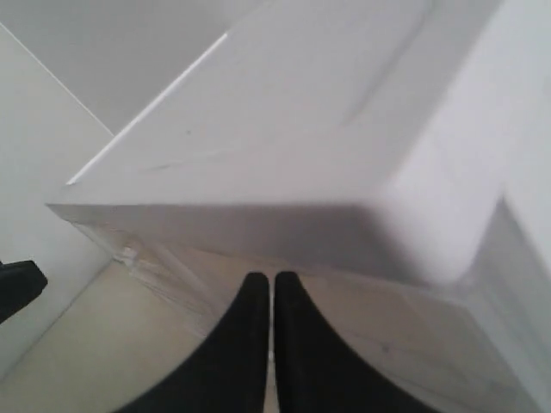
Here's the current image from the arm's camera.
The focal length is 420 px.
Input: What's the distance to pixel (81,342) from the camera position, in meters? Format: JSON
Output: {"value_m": 0.755}
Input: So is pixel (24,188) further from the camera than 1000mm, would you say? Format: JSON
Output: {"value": false}
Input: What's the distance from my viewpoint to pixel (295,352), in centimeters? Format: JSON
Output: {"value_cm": 7.7}
